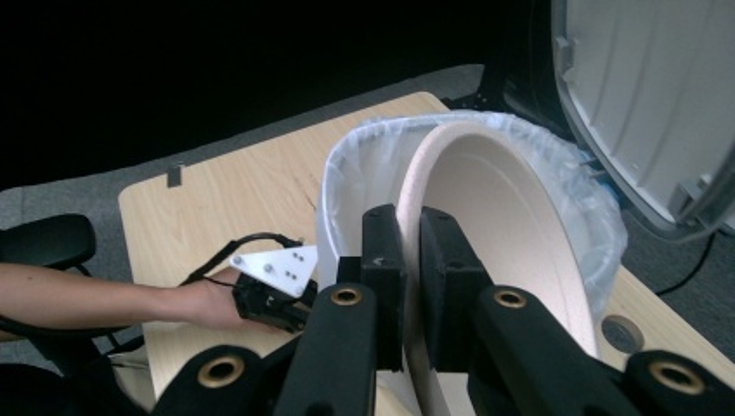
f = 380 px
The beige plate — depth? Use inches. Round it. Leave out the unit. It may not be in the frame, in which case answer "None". 8
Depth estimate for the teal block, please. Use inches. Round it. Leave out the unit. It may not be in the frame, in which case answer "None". None
